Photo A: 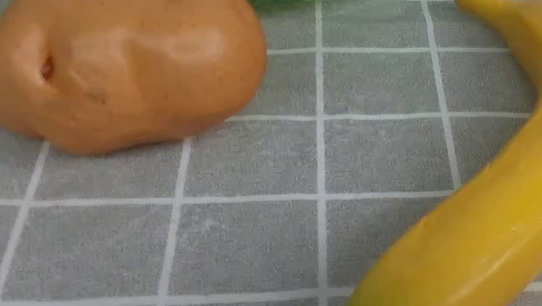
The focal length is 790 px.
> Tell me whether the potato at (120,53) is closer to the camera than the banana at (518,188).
No.
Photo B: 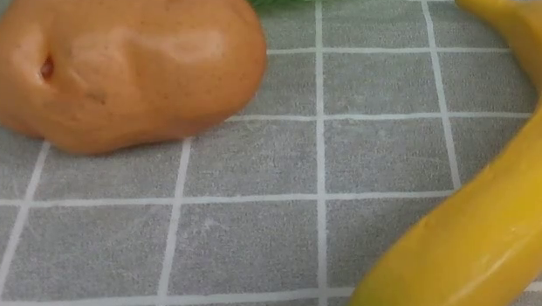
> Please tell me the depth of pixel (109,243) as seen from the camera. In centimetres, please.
~27.0cm.
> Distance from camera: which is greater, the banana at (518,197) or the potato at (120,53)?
The potato.
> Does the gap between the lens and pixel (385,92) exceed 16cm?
Yes.
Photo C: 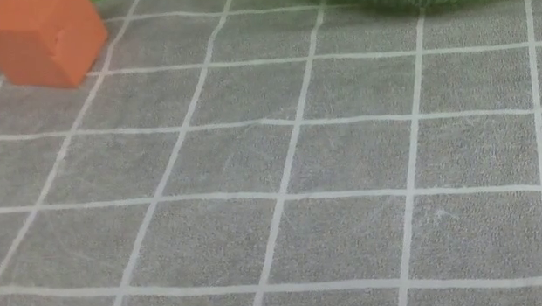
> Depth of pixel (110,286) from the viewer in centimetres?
~29.3cm.
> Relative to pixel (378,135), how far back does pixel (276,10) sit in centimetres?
~7.4cm.
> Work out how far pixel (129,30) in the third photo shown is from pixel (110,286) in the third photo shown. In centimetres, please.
~15.3cm.
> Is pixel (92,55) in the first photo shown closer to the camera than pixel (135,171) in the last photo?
Yes.
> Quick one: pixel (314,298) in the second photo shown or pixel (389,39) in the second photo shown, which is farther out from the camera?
Pixel (389,39) in the second photo shown.
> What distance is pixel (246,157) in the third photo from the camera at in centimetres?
~32.0cm.
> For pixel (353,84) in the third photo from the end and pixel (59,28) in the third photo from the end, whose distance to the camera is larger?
Pixel (353,84) in the third photo from the end.
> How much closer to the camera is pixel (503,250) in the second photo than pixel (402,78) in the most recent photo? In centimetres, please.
12.1cm.
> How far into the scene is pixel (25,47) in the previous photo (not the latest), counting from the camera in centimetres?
~26.1cm.
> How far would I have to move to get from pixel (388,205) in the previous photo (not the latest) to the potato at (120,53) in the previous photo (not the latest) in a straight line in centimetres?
~10.1cm.
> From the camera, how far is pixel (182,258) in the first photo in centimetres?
~26.4cm.
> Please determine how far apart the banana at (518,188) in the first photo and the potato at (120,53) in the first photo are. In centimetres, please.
~12.8cm.
